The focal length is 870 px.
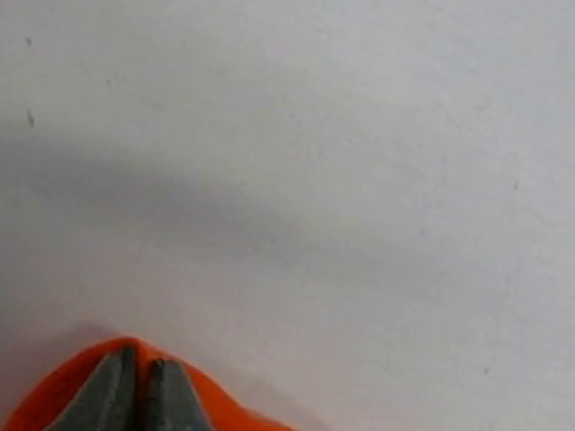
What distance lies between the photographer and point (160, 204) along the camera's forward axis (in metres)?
0.173

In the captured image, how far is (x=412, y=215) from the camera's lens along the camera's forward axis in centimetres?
21.1

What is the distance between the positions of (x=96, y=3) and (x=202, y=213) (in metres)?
0.046

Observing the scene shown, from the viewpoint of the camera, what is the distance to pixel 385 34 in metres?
0.204

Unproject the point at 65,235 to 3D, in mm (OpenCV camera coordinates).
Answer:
(-42, 4, 162)

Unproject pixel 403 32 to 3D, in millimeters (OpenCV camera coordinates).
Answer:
(26, -42, 207)

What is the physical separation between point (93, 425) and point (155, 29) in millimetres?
91

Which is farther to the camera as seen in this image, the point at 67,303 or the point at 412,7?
the point at 412,7

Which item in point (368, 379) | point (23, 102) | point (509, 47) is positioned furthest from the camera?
point (509, 47)

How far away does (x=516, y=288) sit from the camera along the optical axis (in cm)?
23.3

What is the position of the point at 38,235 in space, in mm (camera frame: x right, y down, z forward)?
(-47, 4, 159)

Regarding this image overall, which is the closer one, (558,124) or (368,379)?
(368,379)

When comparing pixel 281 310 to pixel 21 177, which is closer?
pixel 21 177

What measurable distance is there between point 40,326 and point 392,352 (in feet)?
0.289

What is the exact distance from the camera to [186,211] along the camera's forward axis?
0.579ft

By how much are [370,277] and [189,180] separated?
5.3cm

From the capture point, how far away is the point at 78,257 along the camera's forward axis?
0.163m

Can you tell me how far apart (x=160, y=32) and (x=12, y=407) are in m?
0.078

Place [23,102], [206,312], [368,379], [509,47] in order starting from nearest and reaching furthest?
[23,102] → [206,312] → [368,379] → [509,47]

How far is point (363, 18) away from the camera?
20.0 cm

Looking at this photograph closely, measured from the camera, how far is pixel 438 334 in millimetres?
218

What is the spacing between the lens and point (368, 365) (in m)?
0.206
